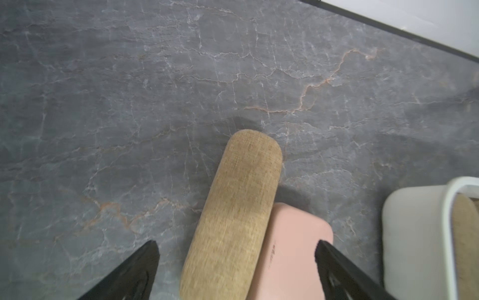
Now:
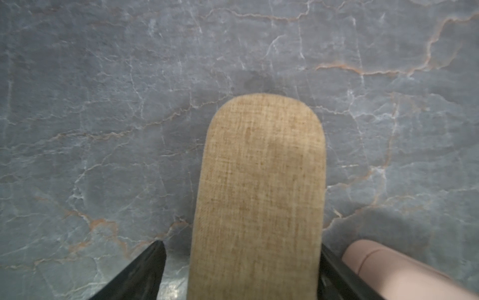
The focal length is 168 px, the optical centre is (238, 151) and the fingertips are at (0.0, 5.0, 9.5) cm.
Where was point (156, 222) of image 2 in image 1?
[147, 201]
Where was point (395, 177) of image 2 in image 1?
[289, 167]
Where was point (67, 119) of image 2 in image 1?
[86, 138]
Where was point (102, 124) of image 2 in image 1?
[111, 141]
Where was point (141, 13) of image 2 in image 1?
[138, 75]
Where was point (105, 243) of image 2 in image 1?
[111, 218]
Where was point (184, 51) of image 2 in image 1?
[166, 98]
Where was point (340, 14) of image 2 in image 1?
[255, 81]
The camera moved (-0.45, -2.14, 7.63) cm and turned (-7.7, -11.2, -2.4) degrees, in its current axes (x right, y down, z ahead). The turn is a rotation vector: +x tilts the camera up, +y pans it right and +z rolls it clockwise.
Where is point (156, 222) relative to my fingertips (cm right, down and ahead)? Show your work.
Match in image 1: (147, 201)
Lens distortion: small
Corrected for the turn = (147, 201) rotated by (7.7, 11.2, 2.4) degrees = (186, 171)
Parallax in y = 171 − 222 = -51 px
Pixels from centre = 171 − 151 = 20 px
Depth = (focal length × move down − pixels from centre × move ahead) / parallax = (168 × (-2.14) − 20 × 7.63) / (-51) = (-359.52 − 152.6) / (-51) = -512.12 / (-51) = 10.0 cm
Right of the camera ≈ -4.9 cm
Down from the camera ≈ 4.0 cm
Offset = (right, down, depth) − fingertips = (-4.9, 4.0, 10.0) − (0.0, 5.0, 9.5) = (-4.9, -1.0, 0.5) cm
Between the fingers? maybe
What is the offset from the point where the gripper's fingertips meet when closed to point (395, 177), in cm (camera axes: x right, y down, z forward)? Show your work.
Match in image 1: (289, 167)
Lens distortion: small
Corrected for the turn = (289, 167) rotated by (7.7, 11.2, 2.4) degrees = (327, 148)
Parallax in x = 327 − 395 = -68 px
Pixels from centre = 327 − 238 = 89 px
Depth = (focal length × move right − pixels from centre × move ahead) / parallax = (168 × (-0.45) − 89 × 7.63) / (-68) = (-75.6 − 679.07) / (-68) = -754.67 / (-68) = 11.1 cm
Right of the camera = (x − centre x) × depth / focal length = (395 − 238) × 11.1 / 168 = 10.4 cm
Down from the camera = (y − centre y) × depth / focal length = (177 − 151) × 11.1 / 168 = 1.7 cm
Offset = (right, down, depth) − fingertips = (10.4, 1.7, 11.1) − (0.0, 5.0, 9.5) = (10.4, -3.3, 1.6) cm
Between the fingers? no
